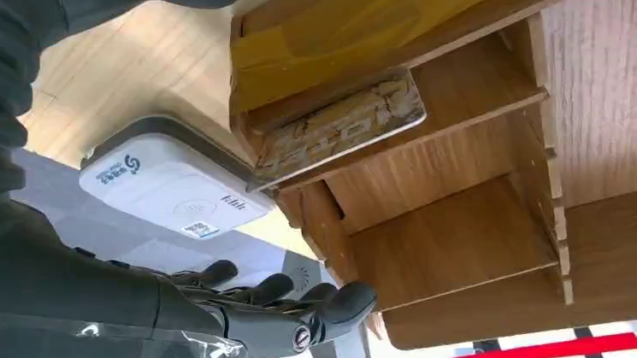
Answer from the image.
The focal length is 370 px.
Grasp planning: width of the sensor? 0.123 m.
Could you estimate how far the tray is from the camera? 0.194 m.
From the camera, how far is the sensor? 0.244 m.
